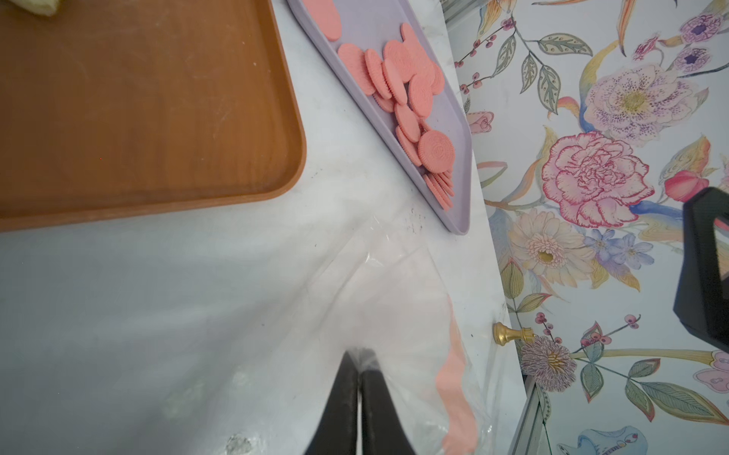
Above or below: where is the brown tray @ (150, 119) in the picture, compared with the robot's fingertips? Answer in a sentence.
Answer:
In the picture, the brown tray @ (150, 119) is above the robot's fingertips.
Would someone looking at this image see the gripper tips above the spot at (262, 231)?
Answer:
No.
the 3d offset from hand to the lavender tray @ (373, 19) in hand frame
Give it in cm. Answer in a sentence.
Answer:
The move is 1.3cm to the right, 14.4cm up and 26.6cm forward.
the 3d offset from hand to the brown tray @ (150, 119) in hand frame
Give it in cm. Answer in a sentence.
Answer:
The move is 8.5cm to the left, 7.6cm up and 4.7cm forward.
